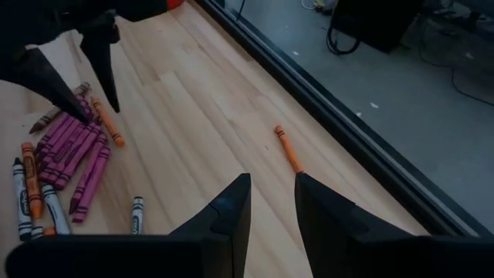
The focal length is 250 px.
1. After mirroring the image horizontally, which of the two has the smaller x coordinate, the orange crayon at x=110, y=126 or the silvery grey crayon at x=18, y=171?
the orange crayon
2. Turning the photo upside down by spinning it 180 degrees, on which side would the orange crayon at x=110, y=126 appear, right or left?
right
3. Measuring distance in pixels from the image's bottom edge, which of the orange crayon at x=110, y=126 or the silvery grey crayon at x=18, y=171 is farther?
the orange crayon
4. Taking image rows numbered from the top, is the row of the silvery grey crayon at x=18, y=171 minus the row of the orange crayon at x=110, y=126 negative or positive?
positive
